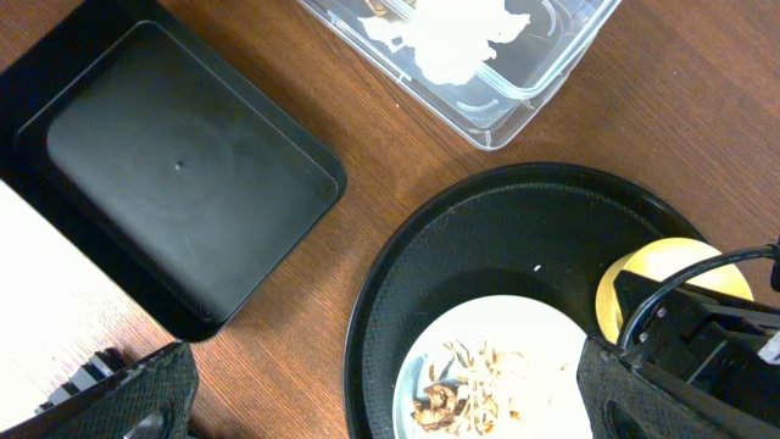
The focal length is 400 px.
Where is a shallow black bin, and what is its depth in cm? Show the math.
Position in the image: (161, 162)
Edges: (34, 46), (274, 264)
Apparent size = sqrt((274 - 34)^2 + (264 - 46)^2) = 324 px
Real size ≈ 26.1 cm
Distance from the camera = focal length * real size / apparent size = 400 * 26.1 / 324 = 32.2 cm
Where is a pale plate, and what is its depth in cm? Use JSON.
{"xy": [524, 327], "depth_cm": 34.6}
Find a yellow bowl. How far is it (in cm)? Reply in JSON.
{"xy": [667, 255], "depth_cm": 32.5}
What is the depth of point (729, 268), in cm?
32.1
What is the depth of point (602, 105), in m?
0.39
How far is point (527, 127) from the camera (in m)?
0.38
